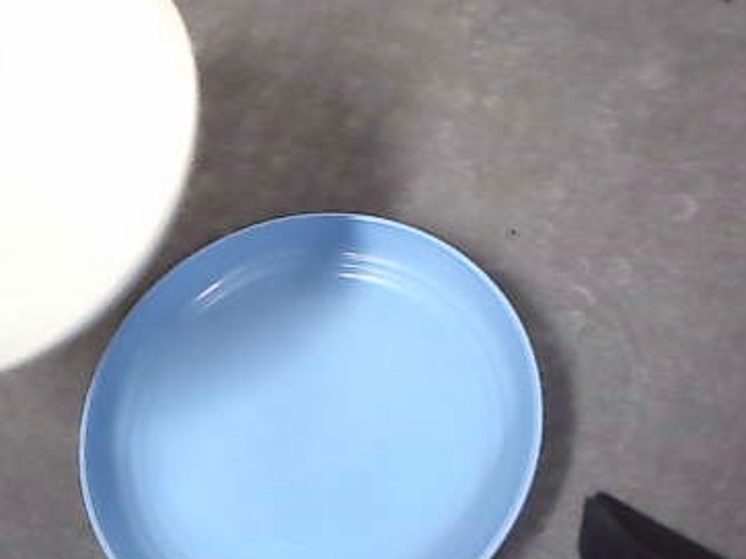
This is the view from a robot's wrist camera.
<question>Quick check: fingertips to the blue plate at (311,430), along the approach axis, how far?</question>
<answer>About 254 mm along the axis.</answer>
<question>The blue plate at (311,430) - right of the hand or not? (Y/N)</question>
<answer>Y.</answer>
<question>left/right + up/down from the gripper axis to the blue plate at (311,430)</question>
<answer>You'd move 31 mm right and 127 mm down.</answer>
